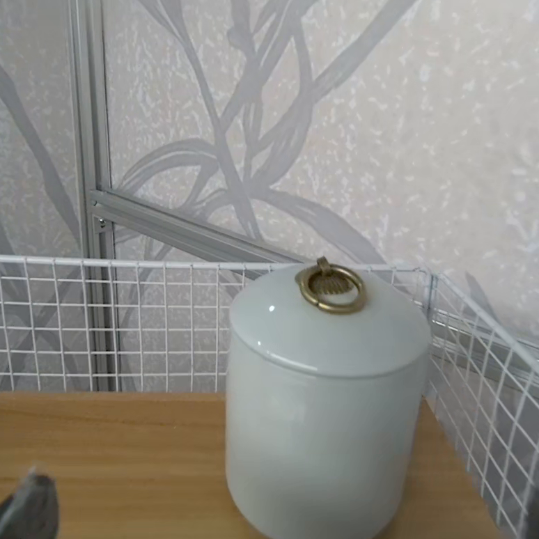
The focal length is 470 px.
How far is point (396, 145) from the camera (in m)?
0.414
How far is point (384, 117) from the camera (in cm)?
41.5
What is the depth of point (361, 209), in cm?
44.8
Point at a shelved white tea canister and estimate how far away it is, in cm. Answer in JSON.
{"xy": [324, 422], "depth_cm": 14.8}
